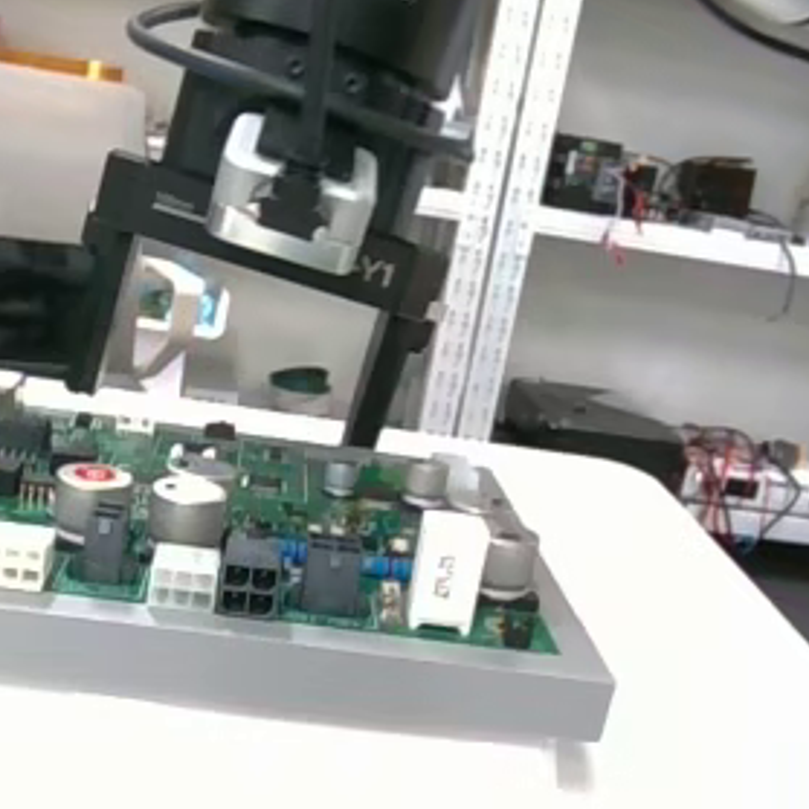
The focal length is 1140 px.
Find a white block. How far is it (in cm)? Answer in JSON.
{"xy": [447, 566], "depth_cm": 25.1}
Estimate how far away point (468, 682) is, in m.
0.244
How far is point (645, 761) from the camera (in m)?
0.534
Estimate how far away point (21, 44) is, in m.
2.705
